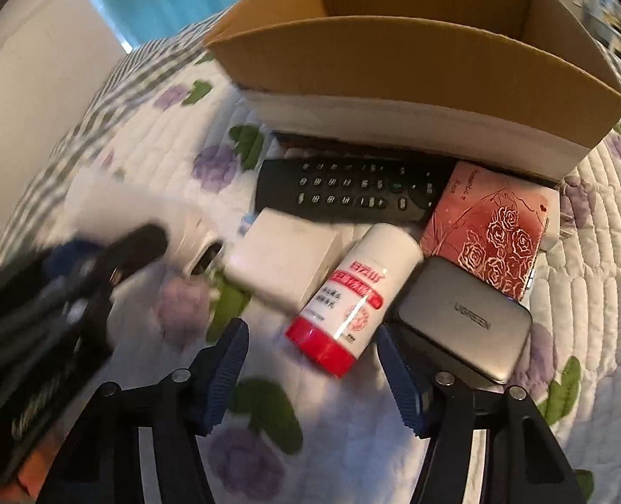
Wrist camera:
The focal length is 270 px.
| estimated depth of the grey charger case at (464, 315) (millimeters) | 95 |
| the red-capped bottle at (355, 300) depth estimate (millimeters) | 106 |
| the surface at (329, 222) observed depth (millimeters) | 158 |
| the surface at (266, 271) vs the surface at (385, 84) closest | surface at (385, 84) |
| the surface at (216, 187) distance from lens (millimeters) | 181 |
| farther from camera (the surface at (167, 58) vs the surface at (398, 261)) | surface at (167, 58) |
